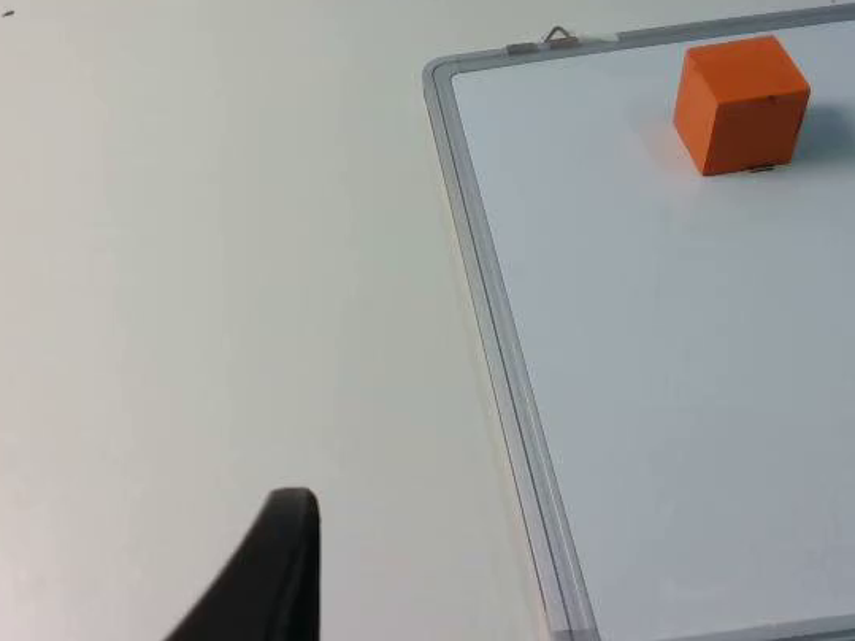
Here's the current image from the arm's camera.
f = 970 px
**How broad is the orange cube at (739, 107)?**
Approx. 7.3 centimetres.

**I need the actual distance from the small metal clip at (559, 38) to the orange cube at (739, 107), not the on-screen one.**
Approx. 16.6 centimetres.

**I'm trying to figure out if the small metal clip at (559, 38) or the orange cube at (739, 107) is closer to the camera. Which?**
The orange cube.

